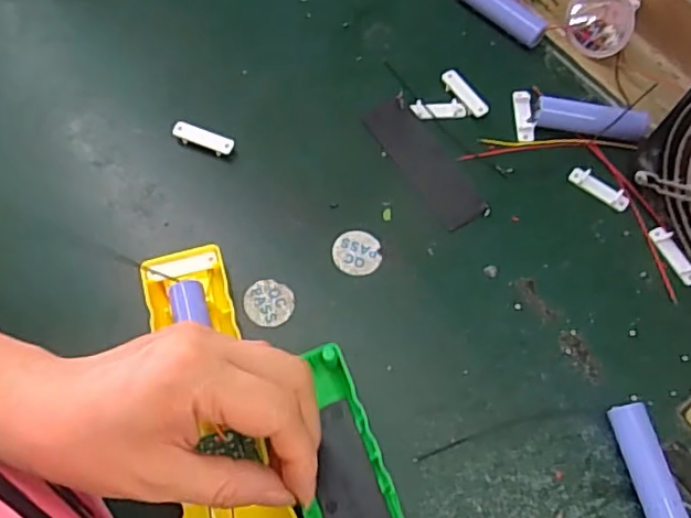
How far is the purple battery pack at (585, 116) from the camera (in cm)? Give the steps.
Endpoints: (535, 109), (649, 128)
Actual size ≈ 7.0 cm
Size in the image = √((649 - 535)² + (128 - 109)²) = 116 px
Focal length ≈ 660 px
Depth = focal length × actual size / size in the image = 660 × 7.0 / 116 = 39.8 cm
